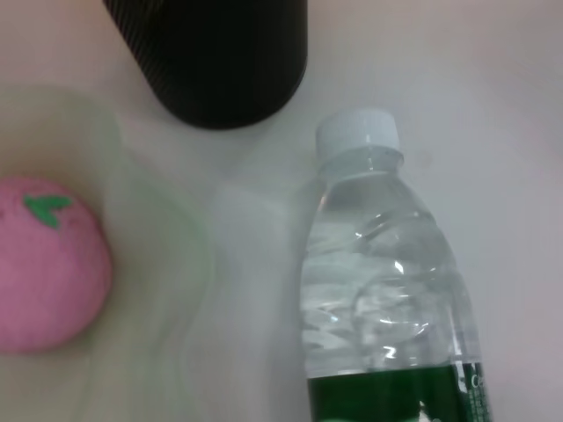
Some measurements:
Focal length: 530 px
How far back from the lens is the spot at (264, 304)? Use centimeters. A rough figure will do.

roughly 23 cm

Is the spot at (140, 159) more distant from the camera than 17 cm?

yes

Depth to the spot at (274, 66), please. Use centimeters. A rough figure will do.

roughly 22 cm

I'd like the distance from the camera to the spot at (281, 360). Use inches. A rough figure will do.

roughly 9 in

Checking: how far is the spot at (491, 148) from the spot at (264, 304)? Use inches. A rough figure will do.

roughly 5 in

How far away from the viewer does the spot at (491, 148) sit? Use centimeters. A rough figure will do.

roughly 24 cm

